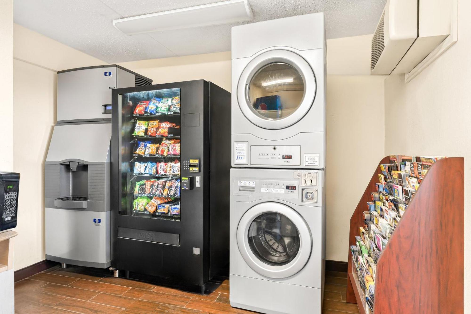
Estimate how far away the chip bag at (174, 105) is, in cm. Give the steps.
Endpoints: (175, 96), (174, 112)
Physical size ≈ 14.9 cm
Size in pixels = sqrt((175 - 174)^2 + (112 - 96)^2) = 16 px
Focal length ≈ 270 px
Distance from the camera = focal length * physical size / size in pixels = 270 * 14.9 / 16 = 251.4 cm
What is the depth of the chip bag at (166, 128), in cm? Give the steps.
Endpoints: (158, 126), (175, 126)
Physical size ≈ 16.1 cm
Size in pixels = 175 - 158 = 17 px
Distance from the camera = focal length * physical size / size in pixels = 270 * 16.1 / 17 = 255.7 cm
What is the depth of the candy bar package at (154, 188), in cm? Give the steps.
Endpoints: (154, 179), (153, 195)
Physical size ≈ 15.9 cm
Size in pixels = sqrt((154 - 153)^2 + (195 - 179)^2) = 16 px
Distance from the camera = focal length * physical size / size in pixels = 270 * 15.9 / 16 = 268.3 cm
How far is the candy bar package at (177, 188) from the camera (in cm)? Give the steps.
Endpoints: (177, 179), (177, 197)
Physical size ≈ 16.7 cm
Size in pixels = 197 - 179 = 18 px
Distance from the camera = focal length * physical size / size in pixels = 270 * 16.7 / 18 = 250.5 cm
